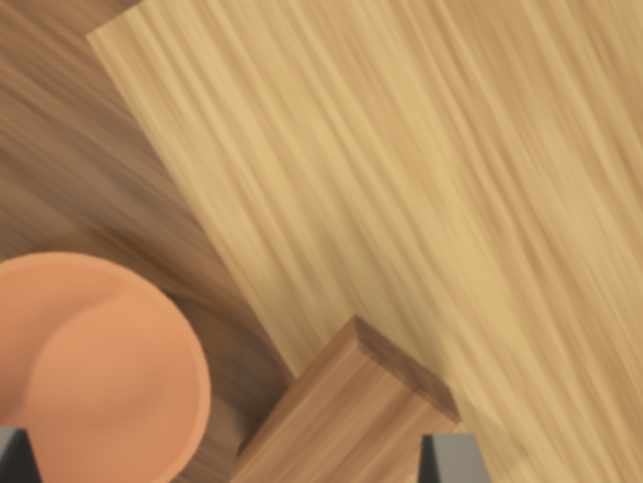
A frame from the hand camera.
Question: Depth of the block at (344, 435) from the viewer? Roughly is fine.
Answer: About 18cm.

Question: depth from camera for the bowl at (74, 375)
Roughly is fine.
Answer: About 20cm.

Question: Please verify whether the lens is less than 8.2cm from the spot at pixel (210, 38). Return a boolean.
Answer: False

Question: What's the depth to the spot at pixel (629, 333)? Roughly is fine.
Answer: About 20cm.

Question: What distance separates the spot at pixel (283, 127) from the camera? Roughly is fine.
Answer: About 18cm.

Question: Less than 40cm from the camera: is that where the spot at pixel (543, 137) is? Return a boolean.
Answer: True

